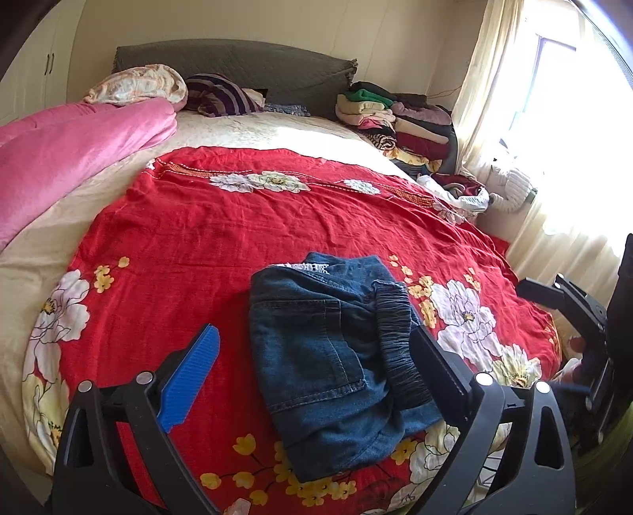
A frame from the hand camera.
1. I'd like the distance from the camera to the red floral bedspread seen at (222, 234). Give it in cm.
31.3 cm.
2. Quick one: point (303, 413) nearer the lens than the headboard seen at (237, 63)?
Yes.
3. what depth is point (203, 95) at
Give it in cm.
112.2 cm.
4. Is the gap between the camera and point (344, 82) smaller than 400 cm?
Yes.
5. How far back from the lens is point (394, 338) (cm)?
19.2 cm.
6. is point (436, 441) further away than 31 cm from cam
No.
